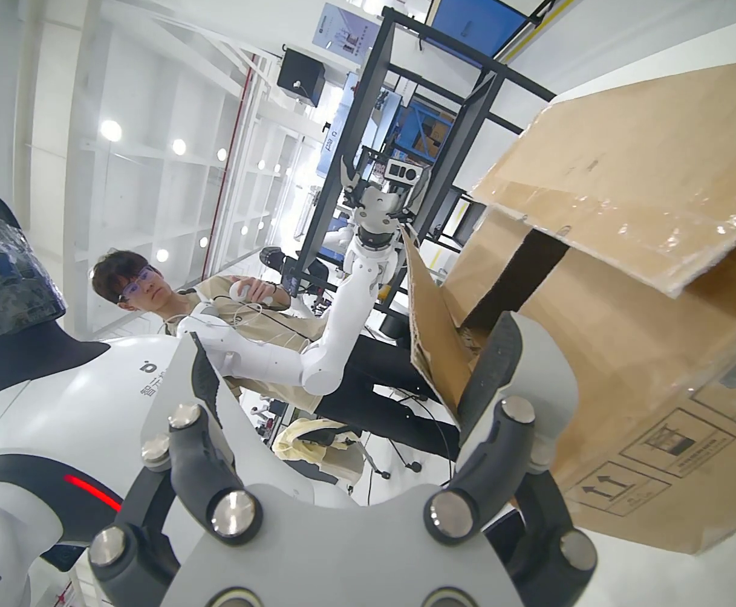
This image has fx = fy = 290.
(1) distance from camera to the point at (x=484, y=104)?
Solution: 0.828 m.
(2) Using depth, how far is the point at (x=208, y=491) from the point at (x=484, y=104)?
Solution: 1.051 m.
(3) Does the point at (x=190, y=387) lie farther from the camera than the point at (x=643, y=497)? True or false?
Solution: False.
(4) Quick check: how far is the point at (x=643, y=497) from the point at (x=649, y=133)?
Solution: 0.192 m.
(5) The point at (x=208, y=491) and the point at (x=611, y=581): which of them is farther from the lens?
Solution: The point at (x=611, y=581).
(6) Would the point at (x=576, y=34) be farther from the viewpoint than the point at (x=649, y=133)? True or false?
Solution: True.
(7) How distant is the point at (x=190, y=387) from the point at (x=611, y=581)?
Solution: 0.347 m.
